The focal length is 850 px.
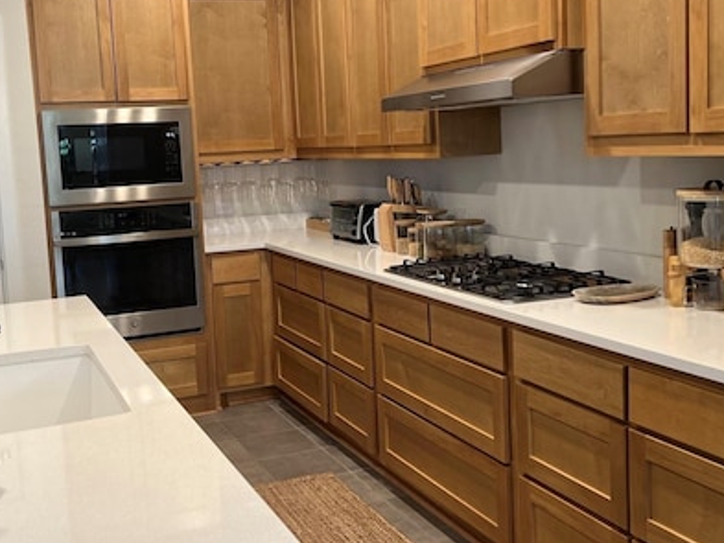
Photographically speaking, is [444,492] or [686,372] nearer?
[686,372]

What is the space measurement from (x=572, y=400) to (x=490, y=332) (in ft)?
1.25

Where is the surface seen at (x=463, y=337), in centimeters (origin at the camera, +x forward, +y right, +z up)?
(278, 32, -21)

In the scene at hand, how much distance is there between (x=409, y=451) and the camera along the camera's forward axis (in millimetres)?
3271

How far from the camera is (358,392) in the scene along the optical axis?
3665mm

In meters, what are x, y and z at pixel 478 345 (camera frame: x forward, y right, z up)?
(2.71, 0.36, -0.23)

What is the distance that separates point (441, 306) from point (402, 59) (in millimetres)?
1279

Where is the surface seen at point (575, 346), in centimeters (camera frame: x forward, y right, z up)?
(228, 55, -20)

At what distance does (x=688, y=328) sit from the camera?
2213 mm

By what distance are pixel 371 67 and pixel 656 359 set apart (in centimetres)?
233

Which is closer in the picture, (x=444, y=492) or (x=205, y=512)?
(x=205, y=512)

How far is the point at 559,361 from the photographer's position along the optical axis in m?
2.35

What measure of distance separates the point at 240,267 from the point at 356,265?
115cm

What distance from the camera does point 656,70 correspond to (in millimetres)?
2301

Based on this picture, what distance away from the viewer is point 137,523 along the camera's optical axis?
112 cm

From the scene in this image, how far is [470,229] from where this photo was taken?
365 centimetres

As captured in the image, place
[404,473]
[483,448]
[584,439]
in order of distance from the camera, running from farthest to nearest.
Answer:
1. [404,473]
2. [483,448]
3. [584,439]

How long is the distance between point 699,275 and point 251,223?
315 cm

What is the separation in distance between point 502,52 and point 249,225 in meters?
2.60

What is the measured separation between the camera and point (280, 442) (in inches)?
162

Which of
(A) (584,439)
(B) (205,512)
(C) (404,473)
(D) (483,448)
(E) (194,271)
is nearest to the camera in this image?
(B) (205,512)

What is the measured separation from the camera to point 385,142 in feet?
12.7

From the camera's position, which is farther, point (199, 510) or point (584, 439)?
point (584, 439)
